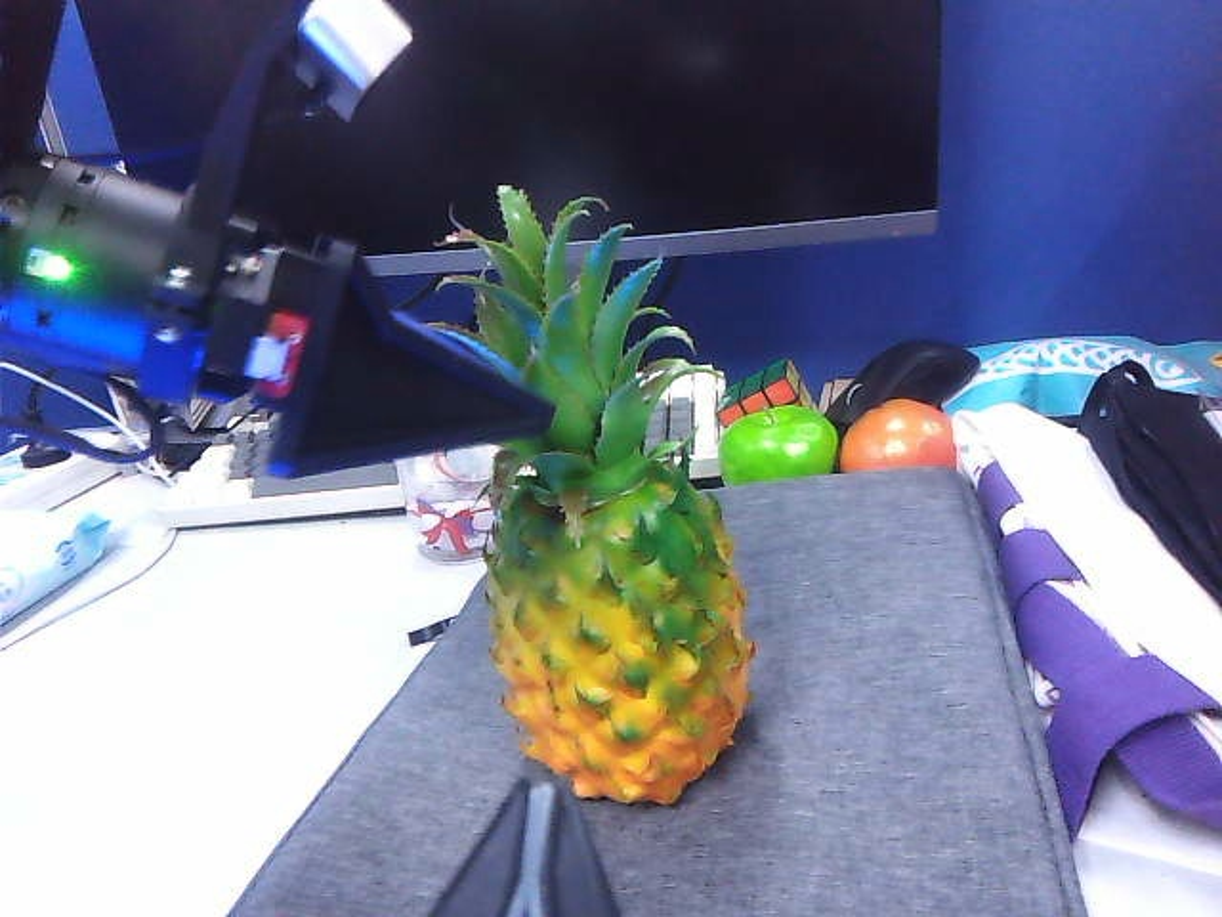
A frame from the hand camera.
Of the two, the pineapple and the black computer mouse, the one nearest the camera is the pineapple.
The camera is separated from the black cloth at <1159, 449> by 449 mm.
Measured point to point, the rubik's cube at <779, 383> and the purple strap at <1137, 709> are 343 mm apart.
